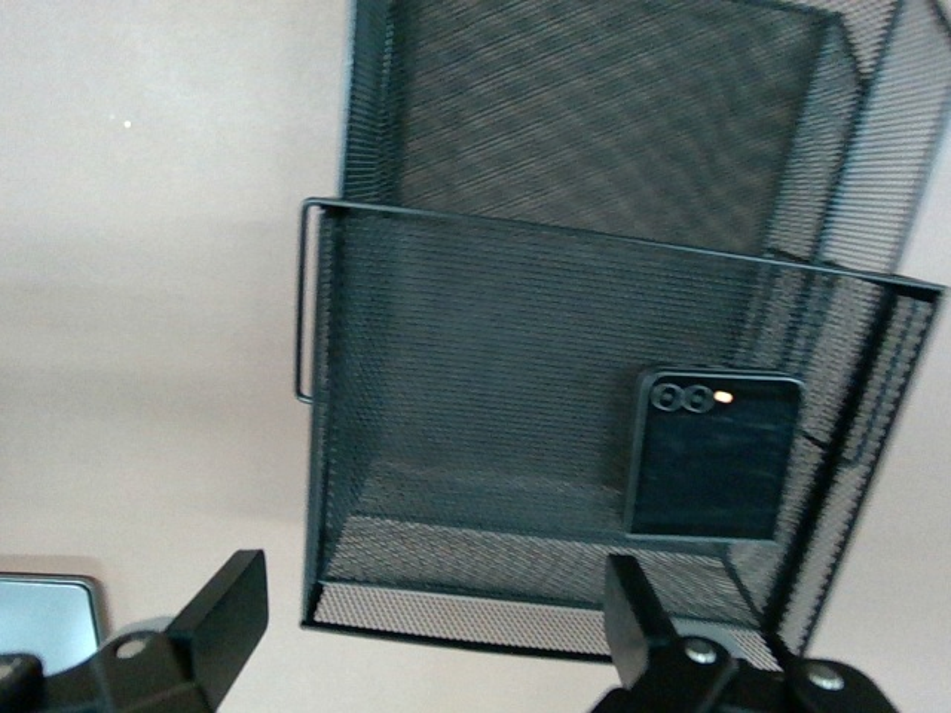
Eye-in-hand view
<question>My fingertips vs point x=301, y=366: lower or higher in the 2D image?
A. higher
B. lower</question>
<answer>B</answer>
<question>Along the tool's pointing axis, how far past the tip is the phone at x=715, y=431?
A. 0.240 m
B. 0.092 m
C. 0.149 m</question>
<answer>B</answer>
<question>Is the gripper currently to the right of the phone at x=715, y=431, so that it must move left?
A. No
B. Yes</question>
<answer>A</answer>
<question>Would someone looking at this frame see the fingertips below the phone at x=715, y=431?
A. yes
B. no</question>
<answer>A</answer>
